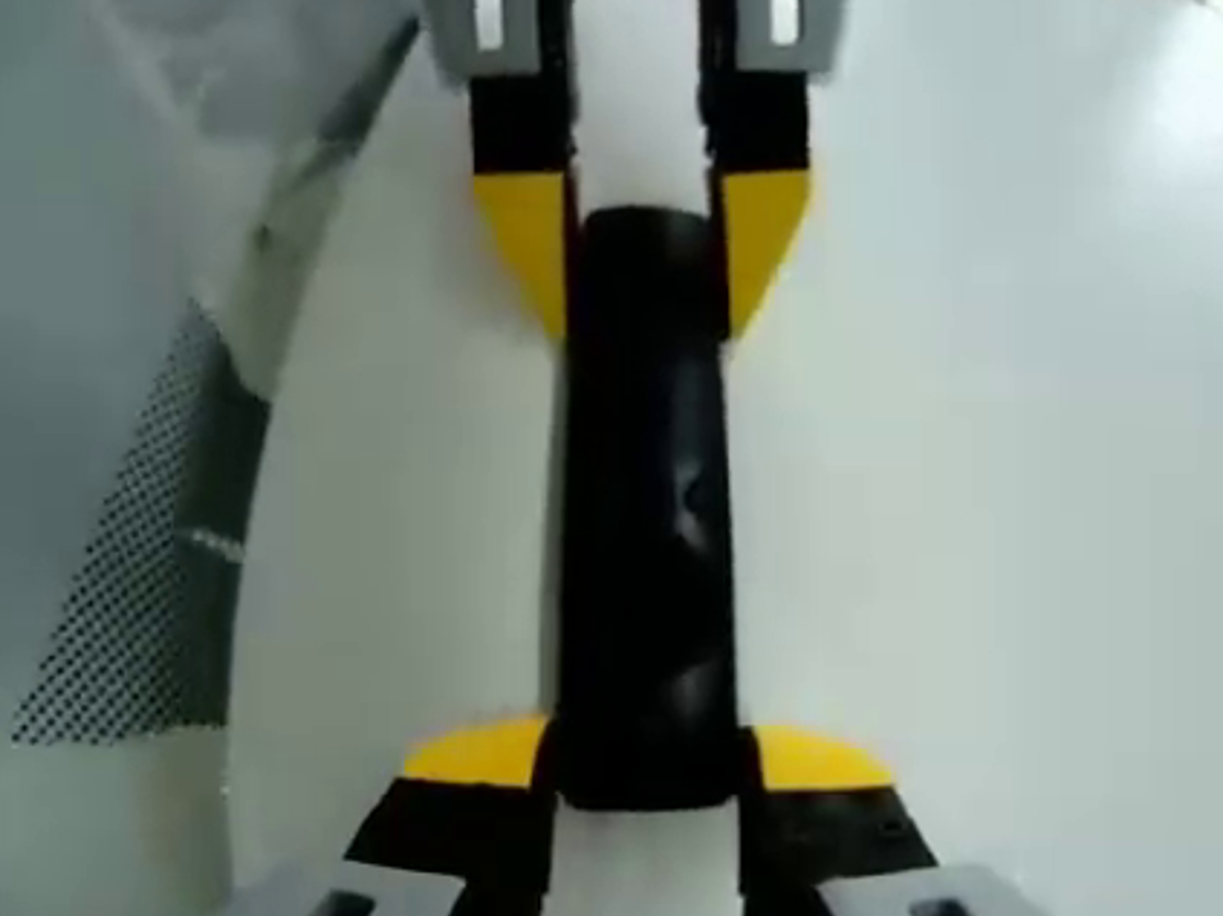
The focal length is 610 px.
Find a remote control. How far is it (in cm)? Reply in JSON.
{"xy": [643, 524], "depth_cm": 13.1}
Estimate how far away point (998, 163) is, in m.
0.200
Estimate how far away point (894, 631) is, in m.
0.134
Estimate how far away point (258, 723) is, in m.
0.118
